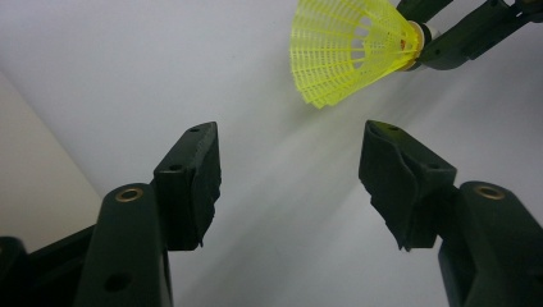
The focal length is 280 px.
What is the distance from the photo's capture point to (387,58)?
0.479 feet

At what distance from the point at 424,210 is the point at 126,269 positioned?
0.246 ft

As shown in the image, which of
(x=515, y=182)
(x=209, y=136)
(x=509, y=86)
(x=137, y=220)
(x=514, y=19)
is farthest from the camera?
(x=509, y=86)

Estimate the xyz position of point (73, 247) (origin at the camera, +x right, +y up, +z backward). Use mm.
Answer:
(-49, -23, -68)

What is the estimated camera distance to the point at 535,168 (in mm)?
181

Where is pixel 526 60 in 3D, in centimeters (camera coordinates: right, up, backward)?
(19.9, 7.3, -21.6)

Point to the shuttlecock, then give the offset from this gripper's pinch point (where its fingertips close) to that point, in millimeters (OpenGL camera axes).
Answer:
(348, 49), offset (38, 53, -44)

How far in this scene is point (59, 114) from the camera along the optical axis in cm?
17.7

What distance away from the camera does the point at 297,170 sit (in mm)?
172

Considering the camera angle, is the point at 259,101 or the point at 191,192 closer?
the point at 191,192

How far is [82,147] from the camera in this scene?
0.556 feet

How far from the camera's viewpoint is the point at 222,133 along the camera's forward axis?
0.586ft

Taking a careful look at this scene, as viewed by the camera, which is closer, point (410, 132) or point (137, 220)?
point (137, 220)

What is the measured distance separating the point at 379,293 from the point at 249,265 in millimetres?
72

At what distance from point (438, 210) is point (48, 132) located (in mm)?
211

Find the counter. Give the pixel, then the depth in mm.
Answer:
(128,77), 191 mm

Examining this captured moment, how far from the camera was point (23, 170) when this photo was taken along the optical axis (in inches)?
6.37

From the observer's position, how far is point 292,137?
7.09 inches
